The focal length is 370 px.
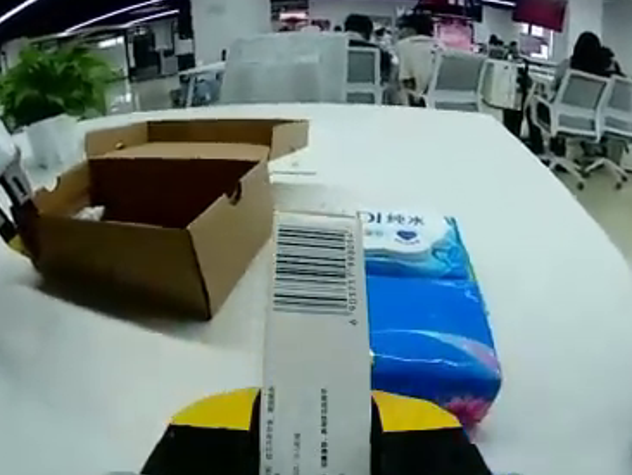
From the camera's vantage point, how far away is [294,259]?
101 mm

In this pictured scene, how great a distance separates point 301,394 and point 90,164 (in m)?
0.508

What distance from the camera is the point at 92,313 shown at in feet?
1.007

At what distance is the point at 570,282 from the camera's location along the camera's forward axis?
1.066ft

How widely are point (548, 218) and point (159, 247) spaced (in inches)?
19.32

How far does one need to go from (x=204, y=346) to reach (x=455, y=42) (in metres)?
3.567

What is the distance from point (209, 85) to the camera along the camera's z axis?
372.3cm

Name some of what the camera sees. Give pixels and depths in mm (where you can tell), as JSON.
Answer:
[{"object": "potted plant", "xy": [49, 85], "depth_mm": 652}, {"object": "blue tissue pack", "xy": [420, 310], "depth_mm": 227}, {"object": "white table", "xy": [102, 379], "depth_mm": 242}, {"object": "barcode", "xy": [315, 268], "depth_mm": 100}, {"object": "shoe box", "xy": [152, 221]}]

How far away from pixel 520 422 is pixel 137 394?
281 millimetres

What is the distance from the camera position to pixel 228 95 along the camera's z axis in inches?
48.24

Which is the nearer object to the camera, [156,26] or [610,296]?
[610,296]

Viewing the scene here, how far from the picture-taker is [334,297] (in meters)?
0.097

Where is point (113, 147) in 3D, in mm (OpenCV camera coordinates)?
(-322, -143, 502)

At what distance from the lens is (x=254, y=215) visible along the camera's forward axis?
0.368m

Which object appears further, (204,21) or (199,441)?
(204,21)

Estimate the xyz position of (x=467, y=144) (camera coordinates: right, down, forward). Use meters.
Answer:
(0.331, -0.201, 0.727)

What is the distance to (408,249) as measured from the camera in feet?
0.904

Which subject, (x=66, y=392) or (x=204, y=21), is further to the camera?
(x=204, y=21)
